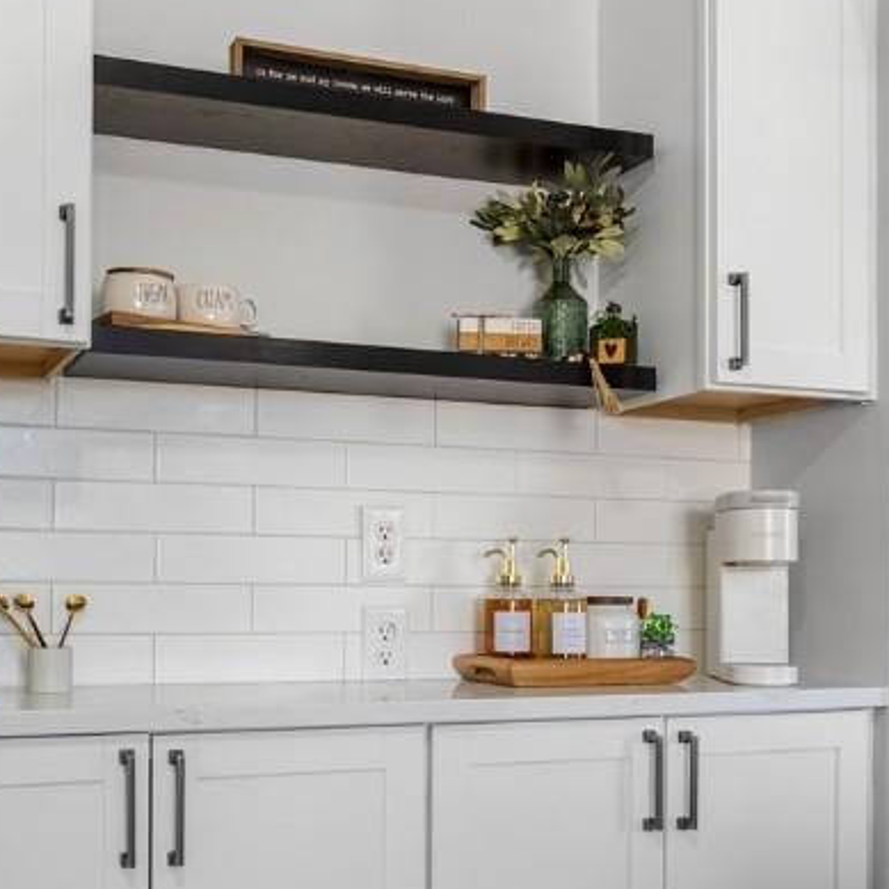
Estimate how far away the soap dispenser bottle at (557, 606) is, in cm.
245.8
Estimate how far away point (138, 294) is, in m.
2.139
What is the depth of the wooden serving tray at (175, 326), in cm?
211.9
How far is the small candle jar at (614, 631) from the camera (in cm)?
246.7
